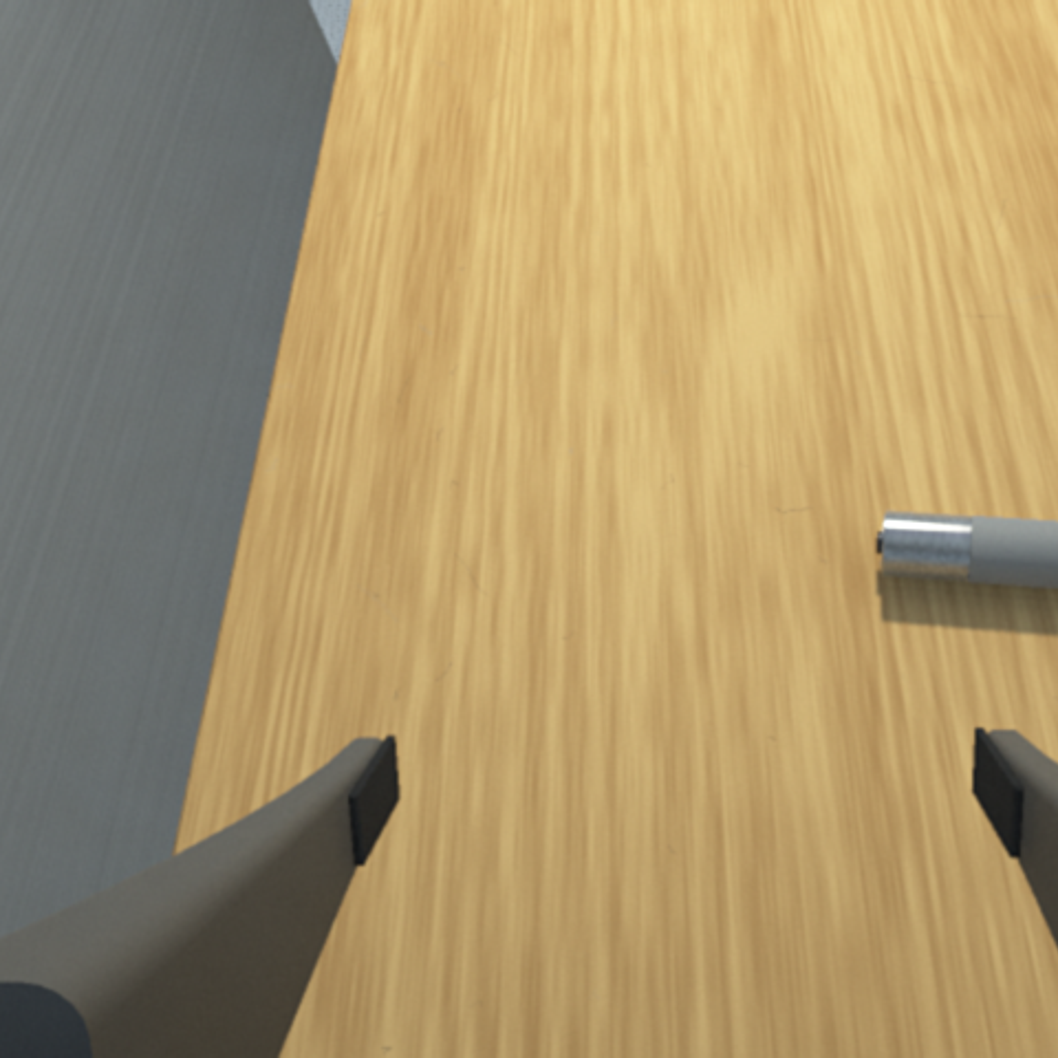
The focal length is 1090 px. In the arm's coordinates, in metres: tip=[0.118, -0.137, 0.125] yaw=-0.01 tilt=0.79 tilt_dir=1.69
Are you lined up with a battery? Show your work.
Battery: at (1006, 552)
Where the gripper would land if it went straight down: (732, 893)
Error right in the picture ≈ 0.059 m
Error up in the picture ≈ 0.063 m
Picture right, in the arm's axes = (cos(yaw), sin(yaw)) = (cos(-0.01), sin(-0.01)) = (1.000, -0.010)
Picture up, in the arm's axes = (-sin(yaw), cos(yaw)) = (0.010, 1.000)
Move = error right × picture right + error up × picture up = 0.059 × (1.000, -0.010) + 0.063 × (0.010, 1.000) = (0.060, 0.062) m
Target = tip + move = (0.118, -0.137) + (0.060, 0.062) = (0.178, -0.075) m
Distance to move = √(0.060² + 0.062²) = 0.086 m
Lined up (within 0.02 m)? 0.086 ≥ 0.02, so no
